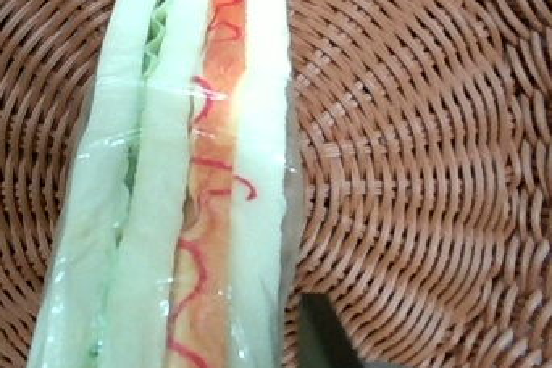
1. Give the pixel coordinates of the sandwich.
(178,231)
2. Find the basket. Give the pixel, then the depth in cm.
(470,36), 21.3 centimetres
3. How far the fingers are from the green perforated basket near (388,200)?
not in the image
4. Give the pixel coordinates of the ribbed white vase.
not found
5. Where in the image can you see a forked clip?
not in this picture
